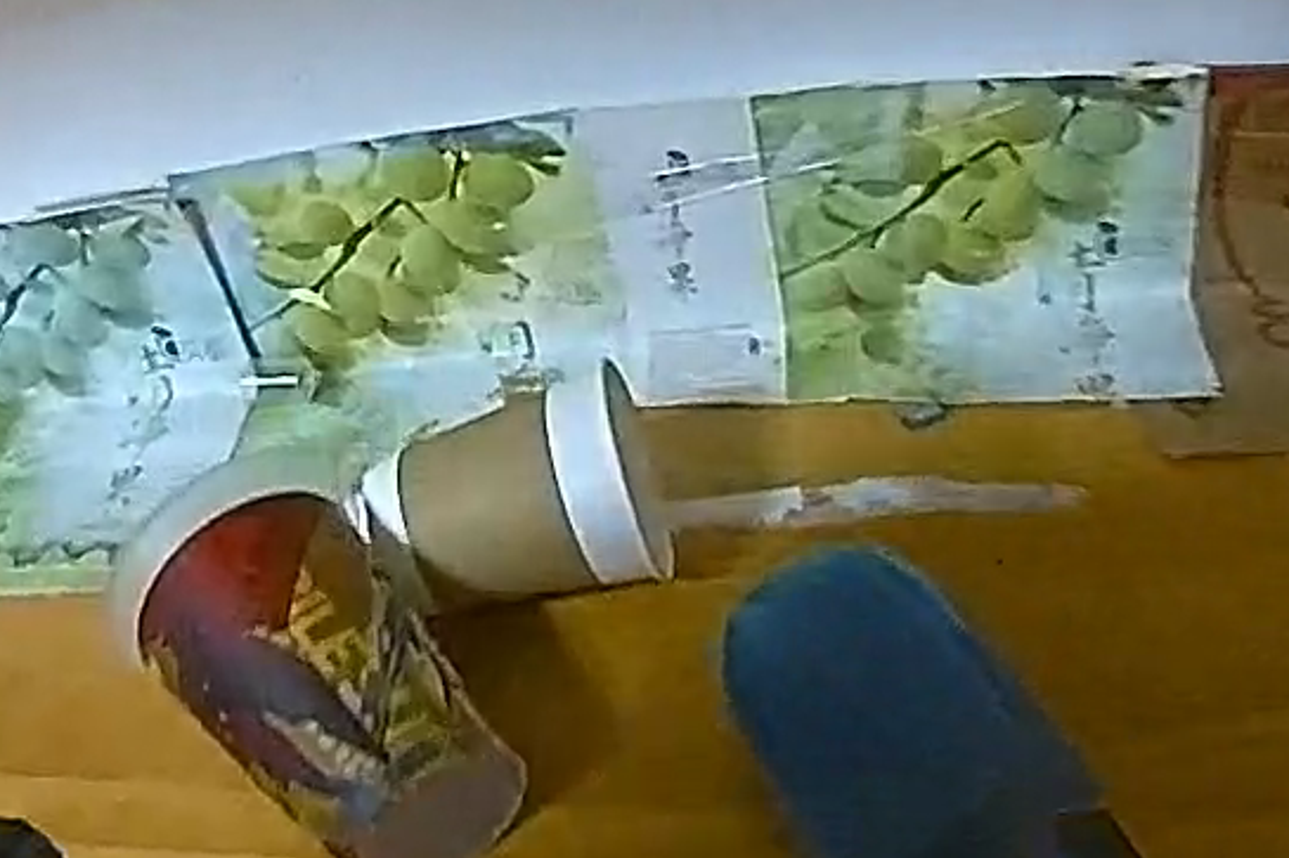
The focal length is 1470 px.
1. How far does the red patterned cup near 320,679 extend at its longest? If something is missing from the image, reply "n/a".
4.8 inches or so.
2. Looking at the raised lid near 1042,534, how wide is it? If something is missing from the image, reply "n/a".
n/a
